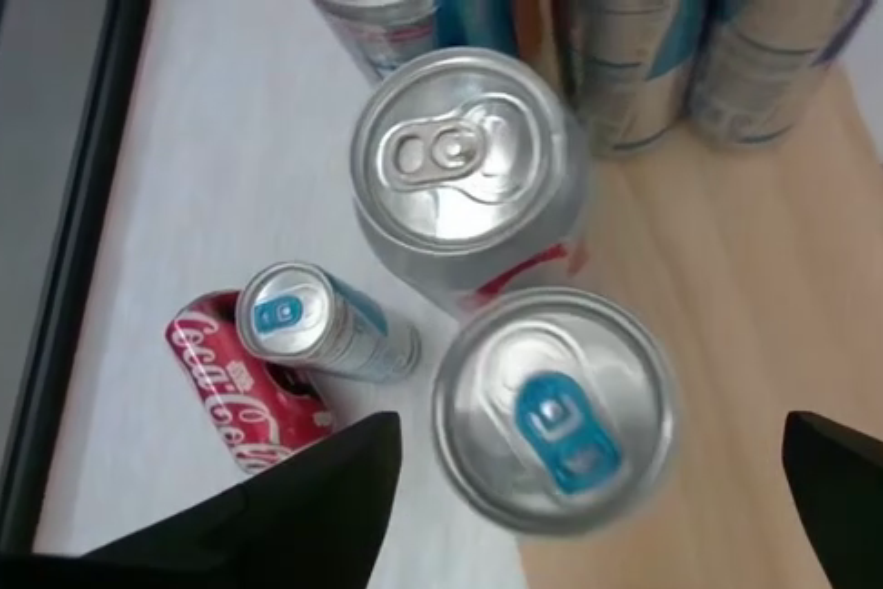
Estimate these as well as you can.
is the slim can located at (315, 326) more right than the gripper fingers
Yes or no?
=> no
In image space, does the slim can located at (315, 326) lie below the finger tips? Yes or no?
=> no
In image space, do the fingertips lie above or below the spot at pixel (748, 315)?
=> below
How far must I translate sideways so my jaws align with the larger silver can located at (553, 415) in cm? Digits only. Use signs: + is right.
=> -0.6
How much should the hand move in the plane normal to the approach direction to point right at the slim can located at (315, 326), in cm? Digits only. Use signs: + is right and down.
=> (-11.6, 3.9)
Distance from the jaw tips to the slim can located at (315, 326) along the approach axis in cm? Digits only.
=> 17.2
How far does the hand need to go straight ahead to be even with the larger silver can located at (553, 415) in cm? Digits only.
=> 1.2
